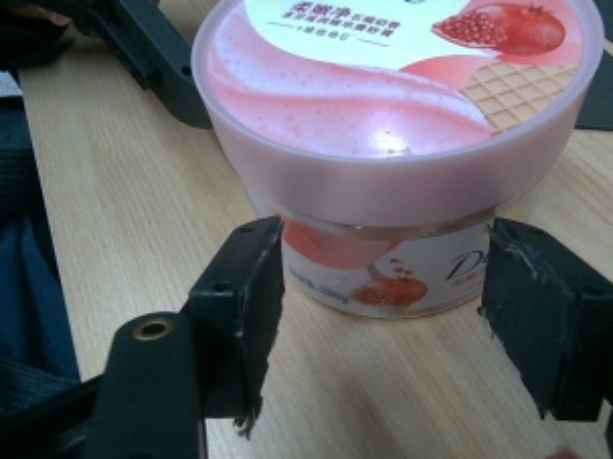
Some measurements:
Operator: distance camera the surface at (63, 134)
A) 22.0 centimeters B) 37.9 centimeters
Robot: A)
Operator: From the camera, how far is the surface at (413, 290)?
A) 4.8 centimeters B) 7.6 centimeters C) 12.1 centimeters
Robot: C)
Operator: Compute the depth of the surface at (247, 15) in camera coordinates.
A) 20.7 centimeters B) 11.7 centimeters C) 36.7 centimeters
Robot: B)
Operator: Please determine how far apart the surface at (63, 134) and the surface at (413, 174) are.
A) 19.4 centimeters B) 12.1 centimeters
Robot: A)
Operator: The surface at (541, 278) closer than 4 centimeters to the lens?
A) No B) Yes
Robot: A)
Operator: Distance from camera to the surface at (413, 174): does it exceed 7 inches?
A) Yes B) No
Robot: B)
